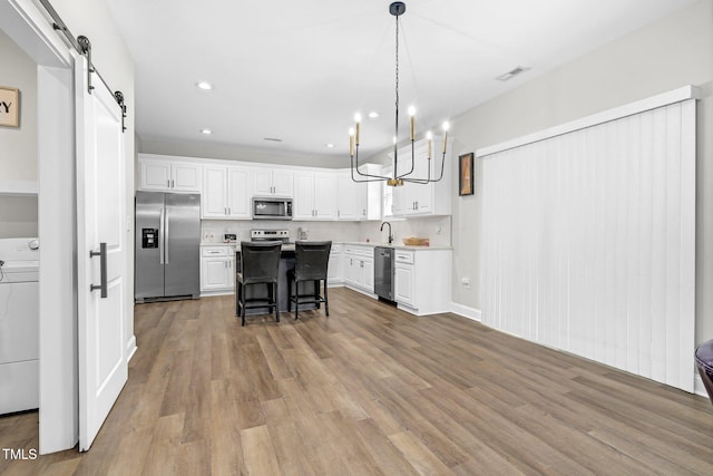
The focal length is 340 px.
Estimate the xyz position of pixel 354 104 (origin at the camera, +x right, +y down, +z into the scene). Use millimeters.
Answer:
(-22, -1736, 4395)

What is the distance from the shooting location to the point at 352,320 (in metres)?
4.29

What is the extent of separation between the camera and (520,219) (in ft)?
12.1

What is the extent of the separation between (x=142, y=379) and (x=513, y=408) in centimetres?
265

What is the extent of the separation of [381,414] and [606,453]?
1183mm

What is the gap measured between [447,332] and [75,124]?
11.8 ft

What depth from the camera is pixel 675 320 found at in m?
2.48

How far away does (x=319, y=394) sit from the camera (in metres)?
2.36

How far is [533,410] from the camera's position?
2139 mm

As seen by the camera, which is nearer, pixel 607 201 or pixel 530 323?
pixel 607 201

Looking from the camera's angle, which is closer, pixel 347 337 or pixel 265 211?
pixel 347 337

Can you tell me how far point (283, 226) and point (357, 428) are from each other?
5.36 meters

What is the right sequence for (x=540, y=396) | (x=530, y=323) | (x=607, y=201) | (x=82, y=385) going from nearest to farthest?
1. (x=82, y=385)
2. (x=540, y=396)
3. (x=607, y=201)
4. (x=530, y=323)

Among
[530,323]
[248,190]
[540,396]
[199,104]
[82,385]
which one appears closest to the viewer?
[82,385]

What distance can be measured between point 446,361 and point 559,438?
1.15 metres

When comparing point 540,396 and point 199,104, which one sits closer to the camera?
point 540,396

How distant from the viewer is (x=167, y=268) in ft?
17.5

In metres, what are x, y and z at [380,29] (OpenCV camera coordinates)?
(0.19, -1.69, 2.75)

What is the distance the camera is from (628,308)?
108 inches

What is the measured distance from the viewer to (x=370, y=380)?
2.58 metres

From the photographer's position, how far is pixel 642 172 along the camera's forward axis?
2.67 metres

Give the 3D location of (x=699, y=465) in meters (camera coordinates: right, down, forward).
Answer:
(1.65, 1.09, 1.63)

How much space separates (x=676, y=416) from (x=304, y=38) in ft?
12.4
